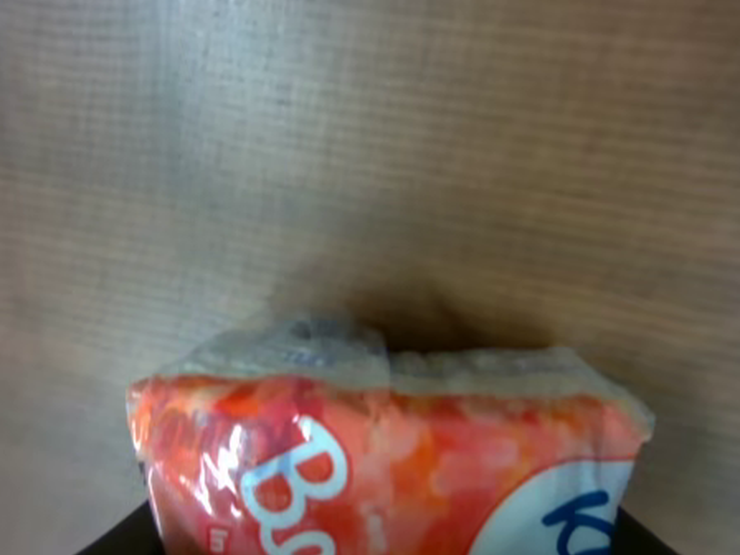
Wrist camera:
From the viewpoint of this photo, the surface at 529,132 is 7.6 cm away.
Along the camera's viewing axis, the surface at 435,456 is 5.9 cm out.
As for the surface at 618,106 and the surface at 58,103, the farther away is the surface at 58,103.
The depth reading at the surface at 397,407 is 6.1 cm.
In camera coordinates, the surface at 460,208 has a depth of 8.3 cm.
